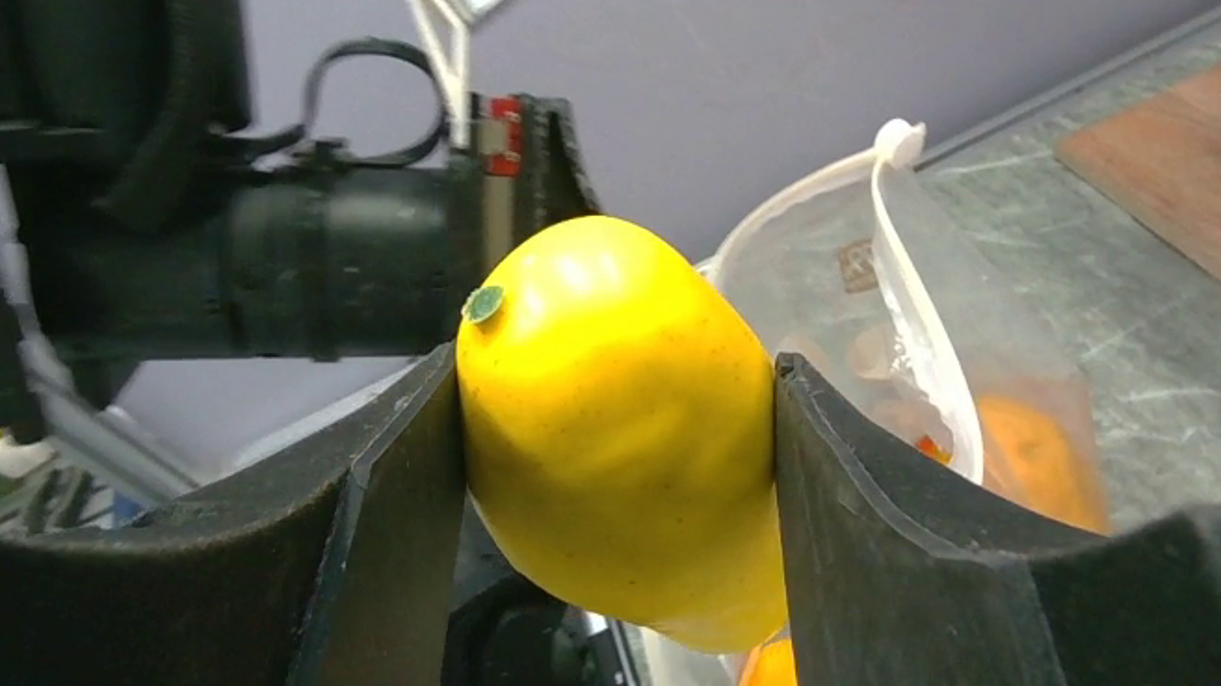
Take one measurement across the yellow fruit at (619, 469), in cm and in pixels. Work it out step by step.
Physical span ≈ 7.1 cm
Endpoints: (606, 217), (628, 622)
Apparent span = √((628 - 606)² + (622 - 217)²) = 406 px
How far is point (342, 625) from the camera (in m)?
0.080
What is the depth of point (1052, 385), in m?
0.324
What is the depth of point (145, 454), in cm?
59.2
